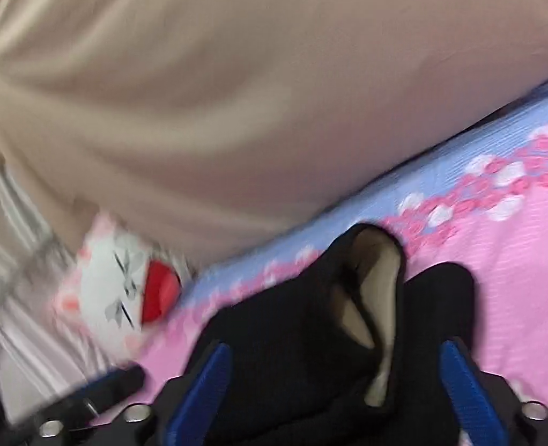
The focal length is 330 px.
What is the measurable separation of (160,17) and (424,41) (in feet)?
1.08

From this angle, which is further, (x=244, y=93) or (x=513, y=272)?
(x=244, y=93)

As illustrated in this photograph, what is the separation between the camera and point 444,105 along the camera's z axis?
1.199 feet

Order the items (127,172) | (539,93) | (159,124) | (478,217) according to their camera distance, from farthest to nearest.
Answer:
(127,172), (159,124), (539,93), (478,217)

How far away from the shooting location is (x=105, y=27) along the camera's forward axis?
394 millimetres

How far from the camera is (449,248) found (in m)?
0.28

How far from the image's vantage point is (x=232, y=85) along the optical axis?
1.335 feet

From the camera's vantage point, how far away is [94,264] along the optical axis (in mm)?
832

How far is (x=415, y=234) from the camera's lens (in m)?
0.34

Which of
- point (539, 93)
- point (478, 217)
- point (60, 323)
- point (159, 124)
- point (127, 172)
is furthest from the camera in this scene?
point (60, 323)

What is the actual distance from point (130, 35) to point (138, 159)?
0.756 ft

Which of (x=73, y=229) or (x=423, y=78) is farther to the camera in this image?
(x=73, y=229)

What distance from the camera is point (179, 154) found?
1.688 ft

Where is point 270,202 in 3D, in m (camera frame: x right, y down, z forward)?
(-0.006, -0.036, 0.570)

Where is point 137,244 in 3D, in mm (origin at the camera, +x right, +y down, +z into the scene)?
(-377, 50, 859)

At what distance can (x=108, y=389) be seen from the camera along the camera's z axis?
133 mm

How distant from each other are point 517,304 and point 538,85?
1.122ft

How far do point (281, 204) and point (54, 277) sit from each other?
2.721 ft

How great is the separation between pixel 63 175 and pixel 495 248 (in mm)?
958

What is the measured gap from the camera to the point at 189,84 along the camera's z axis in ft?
1.39

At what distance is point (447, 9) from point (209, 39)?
0.919ft

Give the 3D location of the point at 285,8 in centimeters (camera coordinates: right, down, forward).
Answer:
(0.1, -24.5, 32.5)

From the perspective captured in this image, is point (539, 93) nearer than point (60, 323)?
Yes
